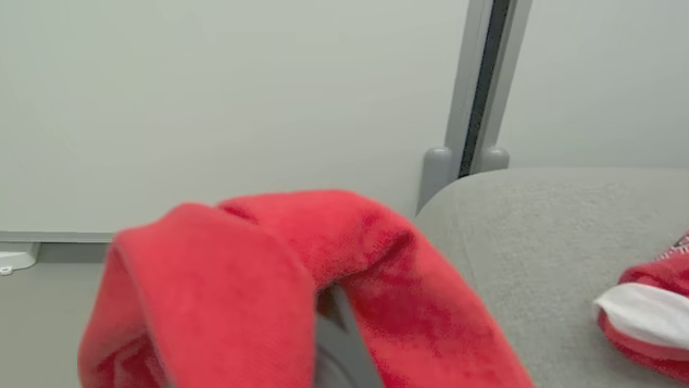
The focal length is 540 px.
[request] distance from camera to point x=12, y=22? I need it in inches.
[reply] Around 25.8 in
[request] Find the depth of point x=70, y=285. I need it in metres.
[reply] Around 0.835 m
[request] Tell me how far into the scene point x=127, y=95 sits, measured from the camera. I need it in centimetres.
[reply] Around 71.6 cm
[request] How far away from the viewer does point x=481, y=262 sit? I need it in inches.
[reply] Around 16.0 in
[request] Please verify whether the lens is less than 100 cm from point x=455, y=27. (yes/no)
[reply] Yes
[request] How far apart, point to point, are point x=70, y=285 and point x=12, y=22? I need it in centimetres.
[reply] Around 41.9 cm
